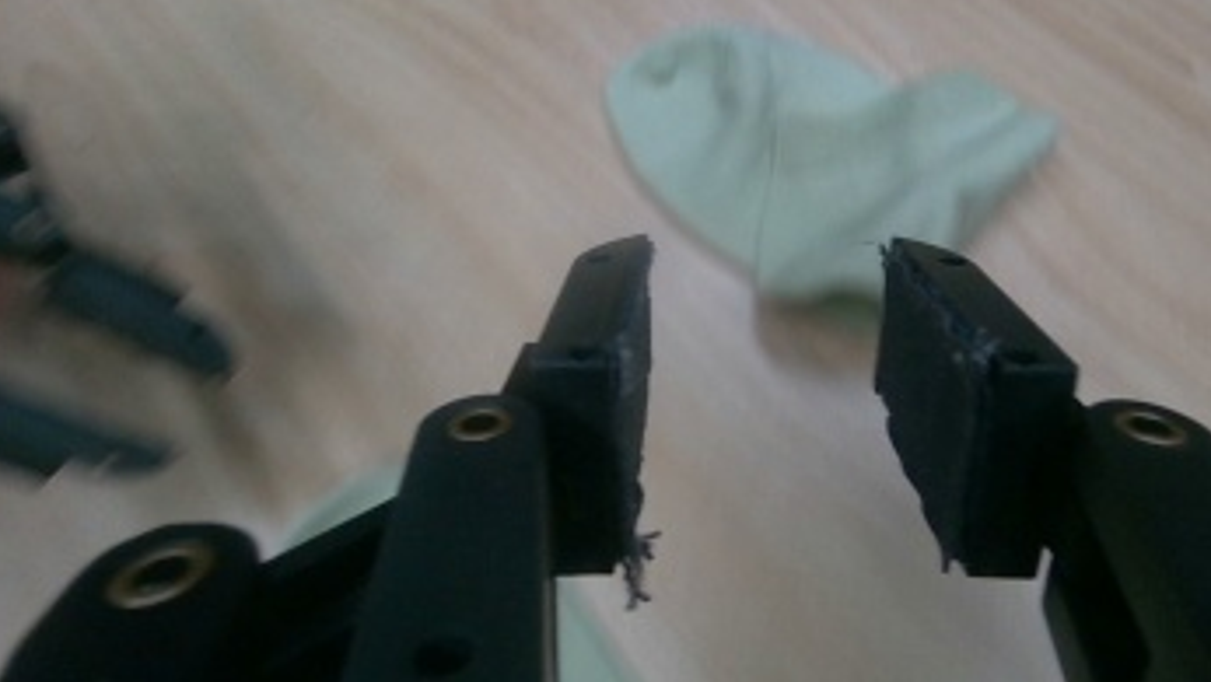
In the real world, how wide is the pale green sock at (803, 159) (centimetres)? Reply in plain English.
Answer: The estimated width of the pale green sock at (803, 159) is 11.3 centimetres.
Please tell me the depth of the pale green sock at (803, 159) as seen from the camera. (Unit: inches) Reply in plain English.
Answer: The pale green sock at (803, 159) is at a depth of 9.1 inches.
